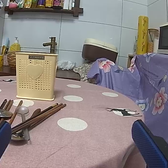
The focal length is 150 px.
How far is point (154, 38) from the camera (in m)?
1.099
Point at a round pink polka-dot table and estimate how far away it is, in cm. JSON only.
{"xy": [76, 146], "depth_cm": 25.6}
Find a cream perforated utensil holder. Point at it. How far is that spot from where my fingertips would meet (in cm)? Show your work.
Where the fingertips would meet: at (72, 120), depth ≈ 12.9 cm
Cream perforated utensil holder: at (36, 75), depth ≈ 48.1 cm
Ahead = object depth - fingertip depth = 48.1 - 12.9 = 35.2 cm
Right of the fingertips ≈ -11.6 cm
Down from the fingertips ≈ -4.7 cm
Total distance = √(ahead² + right² + down²) = √(35.2² + (-11.6)² + (-4.7)²) = 37.4 cm
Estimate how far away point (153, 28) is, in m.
1.234
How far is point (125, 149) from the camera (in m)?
0.249
